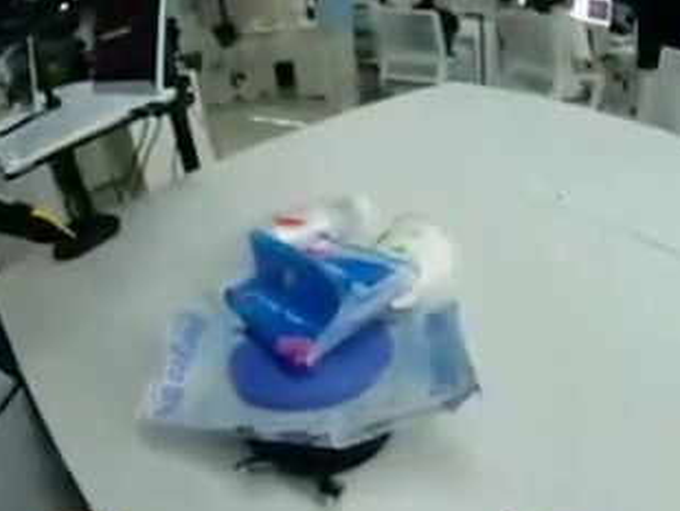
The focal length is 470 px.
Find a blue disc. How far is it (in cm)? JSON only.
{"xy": [275, 387], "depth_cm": 29.1}
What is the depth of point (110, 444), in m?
0.311
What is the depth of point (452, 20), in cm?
247.9
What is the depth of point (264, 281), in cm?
37.4
